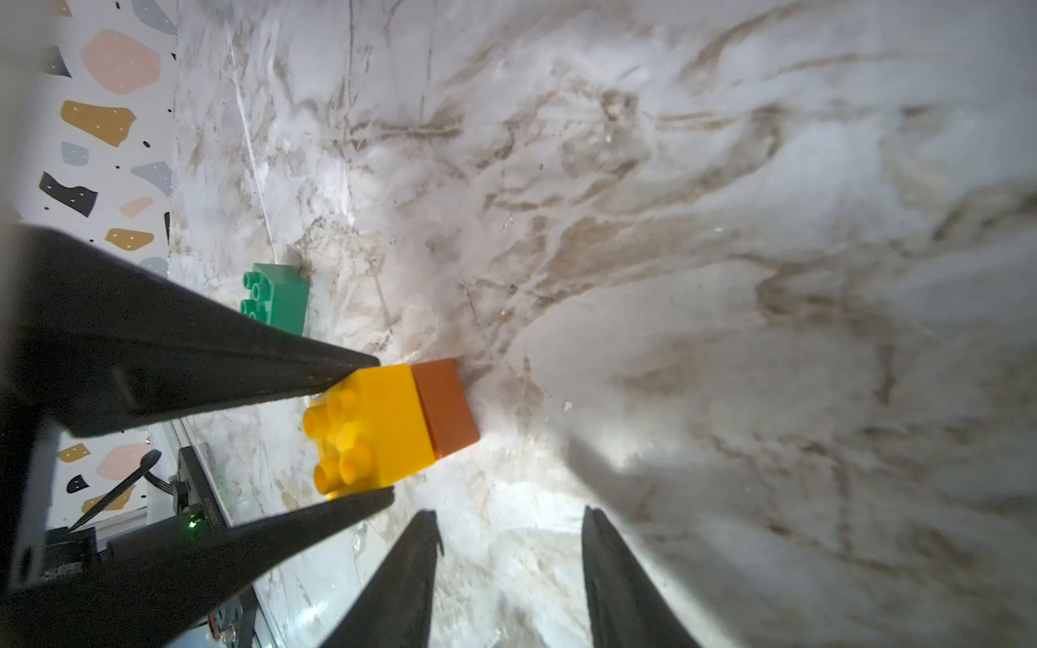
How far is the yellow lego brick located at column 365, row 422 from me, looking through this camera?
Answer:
Around 0.105 metres.
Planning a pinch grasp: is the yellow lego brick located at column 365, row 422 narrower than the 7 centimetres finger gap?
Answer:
Yes.
